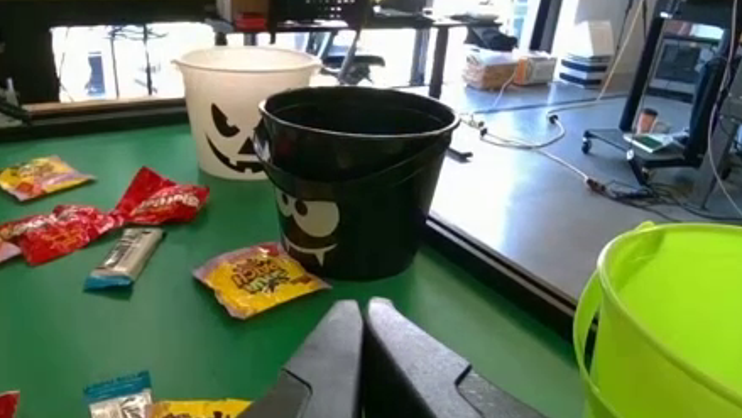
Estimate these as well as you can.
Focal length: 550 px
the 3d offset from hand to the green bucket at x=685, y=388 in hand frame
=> Right 3.9 in, down 1.8 in and forward 1.6 in
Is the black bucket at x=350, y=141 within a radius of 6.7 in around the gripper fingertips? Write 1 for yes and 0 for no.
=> 0
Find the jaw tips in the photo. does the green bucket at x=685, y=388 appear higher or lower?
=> Lower
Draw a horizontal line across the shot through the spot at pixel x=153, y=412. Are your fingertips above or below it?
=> Above
